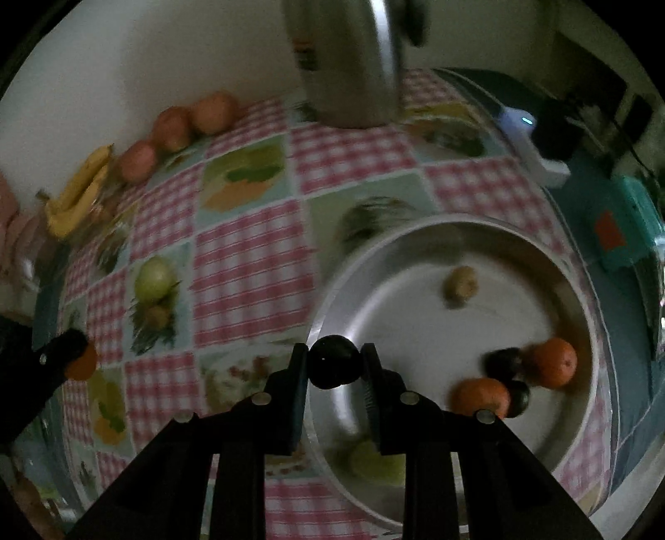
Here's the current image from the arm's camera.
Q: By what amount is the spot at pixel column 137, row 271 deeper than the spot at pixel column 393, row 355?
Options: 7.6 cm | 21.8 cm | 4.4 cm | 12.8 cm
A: 7.6 cm
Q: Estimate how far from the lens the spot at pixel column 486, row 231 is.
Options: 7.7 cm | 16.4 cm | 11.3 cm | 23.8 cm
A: 16.4 cm
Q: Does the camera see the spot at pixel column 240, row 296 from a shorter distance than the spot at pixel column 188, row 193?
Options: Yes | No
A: Yes
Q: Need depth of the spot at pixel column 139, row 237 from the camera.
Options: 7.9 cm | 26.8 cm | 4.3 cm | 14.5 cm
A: 26.8 cm
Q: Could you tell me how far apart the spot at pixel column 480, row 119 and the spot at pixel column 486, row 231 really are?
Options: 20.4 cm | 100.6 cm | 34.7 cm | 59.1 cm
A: 20.4 cm
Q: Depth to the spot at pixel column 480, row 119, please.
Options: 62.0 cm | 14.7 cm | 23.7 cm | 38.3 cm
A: 23.7 cm
